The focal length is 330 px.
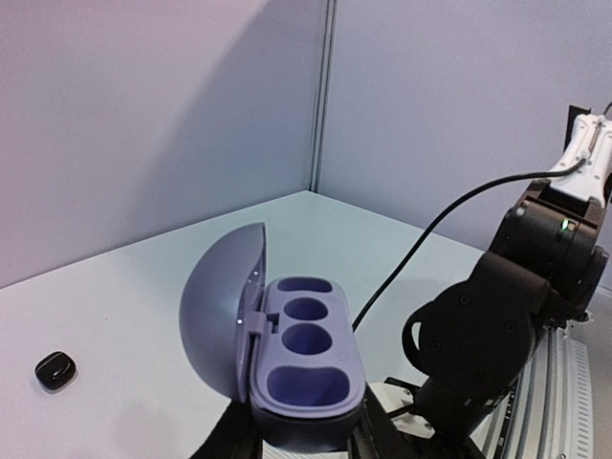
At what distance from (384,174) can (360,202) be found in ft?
0.424

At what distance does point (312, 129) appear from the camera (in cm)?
102.3

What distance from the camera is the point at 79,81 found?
1.443ft

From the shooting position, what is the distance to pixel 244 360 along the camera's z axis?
0.232 feet

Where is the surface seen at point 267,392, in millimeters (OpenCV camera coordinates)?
(-8, 35, 62)

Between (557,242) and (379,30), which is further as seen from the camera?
(379,30)

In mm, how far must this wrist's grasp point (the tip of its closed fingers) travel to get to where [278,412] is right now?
39

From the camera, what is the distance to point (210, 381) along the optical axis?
0.238 feet

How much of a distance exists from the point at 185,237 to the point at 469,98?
30.59 inches

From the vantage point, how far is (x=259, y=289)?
0.311 feet

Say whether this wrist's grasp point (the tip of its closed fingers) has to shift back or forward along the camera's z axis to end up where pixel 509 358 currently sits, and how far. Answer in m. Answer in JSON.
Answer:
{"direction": "forward", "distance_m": 0.030}

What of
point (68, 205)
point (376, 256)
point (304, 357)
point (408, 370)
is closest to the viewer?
point (304, 357)

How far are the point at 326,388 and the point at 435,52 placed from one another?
90.9 cm

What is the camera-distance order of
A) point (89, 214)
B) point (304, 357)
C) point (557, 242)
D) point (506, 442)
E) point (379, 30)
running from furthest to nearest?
1. point (379, 30)
2. point (89, 214)
3. point (506, 442)
4. point (557, 242)
5. point (304, 357)

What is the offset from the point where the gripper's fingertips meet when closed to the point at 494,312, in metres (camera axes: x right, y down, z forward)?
(0.090, -0.011, 0.040)

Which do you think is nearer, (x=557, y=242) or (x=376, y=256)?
(x=557, y=242)

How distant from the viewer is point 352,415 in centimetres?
6.0

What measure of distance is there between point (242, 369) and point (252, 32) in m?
0.820

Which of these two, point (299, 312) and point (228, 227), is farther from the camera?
point (228, 227)

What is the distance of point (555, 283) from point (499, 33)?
76.7 cm

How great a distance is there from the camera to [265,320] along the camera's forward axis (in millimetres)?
86

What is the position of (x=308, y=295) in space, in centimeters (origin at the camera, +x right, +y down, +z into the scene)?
(0.1, 2.1, 9.7)

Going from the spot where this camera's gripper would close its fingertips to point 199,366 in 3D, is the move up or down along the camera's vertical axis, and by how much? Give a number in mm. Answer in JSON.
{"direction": "up", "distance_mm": 17}

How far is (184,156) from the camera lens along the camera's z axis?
26.85 inches

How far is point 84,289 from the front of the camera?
0.464 m

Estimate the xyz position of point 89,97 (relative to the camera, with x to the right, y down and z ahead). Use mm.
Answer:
(-383, -229, 466)

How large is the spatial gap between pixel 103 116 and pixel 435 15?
32.93 inches
